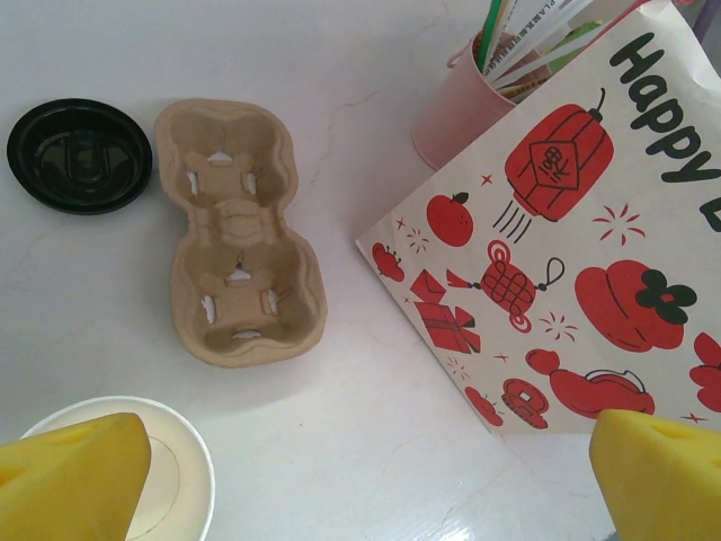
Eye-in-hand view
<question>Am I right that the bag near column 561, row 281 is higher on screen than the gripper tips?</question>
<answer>yes</answer>
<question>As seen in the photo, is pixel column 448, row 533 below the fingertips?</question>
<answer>yes</answer>
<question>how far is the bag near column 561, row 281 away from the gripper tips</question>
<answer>0.195 metres</answer>
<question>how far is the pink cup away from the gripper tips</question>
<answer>0.370 metres</answer>
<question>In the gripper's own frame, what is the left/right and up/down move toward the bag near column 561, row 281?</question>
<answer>0.111 metres to the right, 0.043 metres down</answer>
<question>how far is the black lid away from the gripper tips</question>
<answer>0.343 metres</answer>
